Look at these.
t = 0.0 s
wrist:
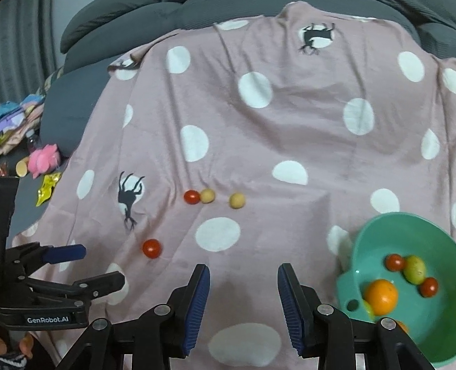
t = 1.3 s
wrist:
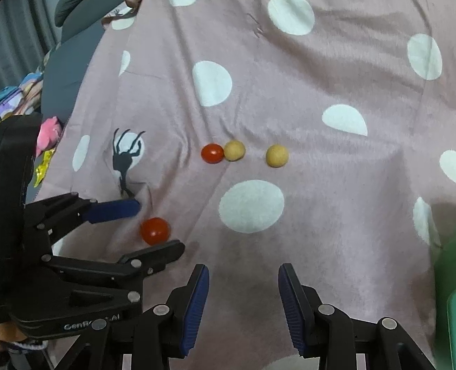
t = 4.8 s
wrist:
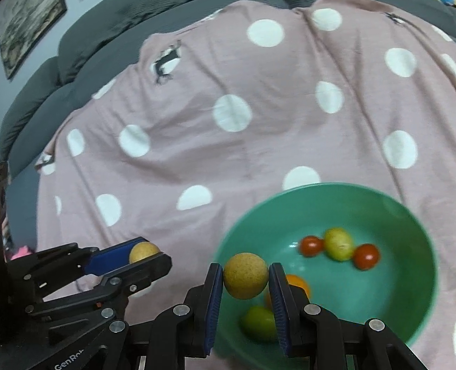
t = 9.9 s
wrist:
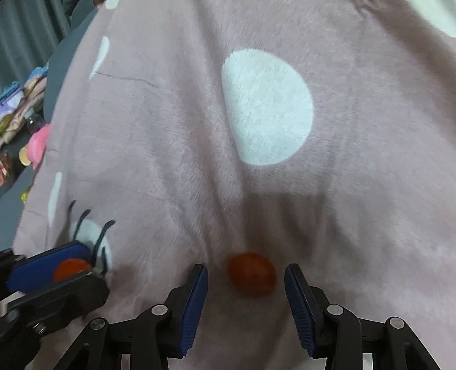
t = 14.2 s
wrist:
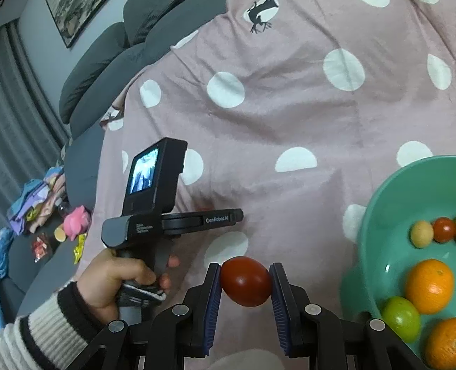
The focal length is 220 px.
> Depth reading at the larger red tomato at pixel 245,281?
102 mm
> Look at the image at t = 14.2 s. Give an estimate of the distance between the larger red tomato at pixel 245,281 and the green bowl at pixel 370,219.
97 mm
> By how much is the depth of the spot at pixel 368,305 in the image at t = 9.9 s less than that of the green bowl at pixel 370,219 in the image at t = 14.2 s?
30 mm
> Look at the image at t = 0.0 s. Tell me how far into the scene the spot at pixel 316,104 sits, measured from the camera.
356 mm
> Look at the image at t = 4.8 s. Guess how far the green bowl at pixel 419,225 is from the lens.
135 mm
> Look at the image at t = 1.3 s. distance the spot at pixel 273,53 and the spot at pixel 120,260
312 mm
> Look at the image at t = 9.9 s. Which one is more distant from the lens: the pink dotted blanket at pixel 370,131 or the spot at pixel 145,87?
the spot at pixel 145,87
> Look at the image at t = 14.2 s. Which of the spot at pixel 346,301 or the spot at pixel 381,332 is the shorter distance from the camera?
the spot at pixel 381,332
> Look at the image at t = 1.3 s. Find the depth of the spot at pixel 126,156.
246 mm
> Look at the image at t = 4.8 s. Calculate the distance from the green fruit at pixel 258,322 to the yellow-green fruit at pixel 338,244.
124 mm
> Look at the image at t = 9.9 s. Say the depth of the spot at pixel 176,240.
121 mm
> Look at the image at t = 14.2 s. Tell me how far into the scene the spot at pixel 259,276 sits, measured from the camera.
104 mm
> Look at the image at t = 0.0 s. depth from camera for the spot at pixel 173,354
56 mm
